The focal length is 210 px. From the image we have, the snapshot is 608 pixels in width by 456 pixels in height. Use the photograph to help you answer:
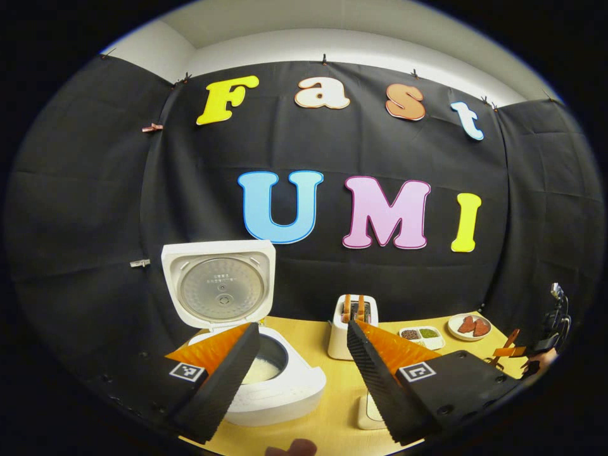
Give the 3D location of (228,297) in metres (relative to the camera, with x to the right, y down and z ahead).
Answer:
(-0.175, 0.183, 0.419)

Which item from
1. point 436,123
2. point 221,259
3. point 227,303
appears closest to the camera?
point 221,259

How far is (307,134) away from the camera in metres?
0.737

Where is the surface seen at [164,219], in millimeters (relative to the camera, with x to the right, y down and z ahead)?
(-645, -49, 783)

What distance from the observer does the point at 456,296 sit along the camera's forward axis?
701 mm

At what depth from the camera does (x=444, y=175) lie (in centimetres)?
67.2

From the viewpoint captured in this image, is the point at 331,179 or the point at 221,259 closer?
the point at 221,259

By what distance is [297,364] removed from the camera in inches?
12.52

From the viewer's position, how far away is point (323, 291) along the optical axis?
0.780 meters

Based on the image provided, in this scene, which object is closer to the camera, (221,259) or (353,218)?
(221,259)

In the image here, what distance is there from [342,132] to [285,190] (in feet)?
1.160

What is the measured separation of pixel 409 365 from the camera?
68 millimetres

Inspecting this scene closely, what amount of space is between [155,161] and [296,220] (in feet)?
2.524

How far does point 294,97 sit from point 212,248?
804mm

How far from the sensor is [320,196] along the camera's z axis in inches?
29.66

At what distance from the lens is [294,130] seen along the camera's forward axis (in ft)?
2.426

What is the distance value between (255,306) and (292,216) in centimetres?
41.7

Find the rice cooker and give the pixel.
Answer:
(268, 386)
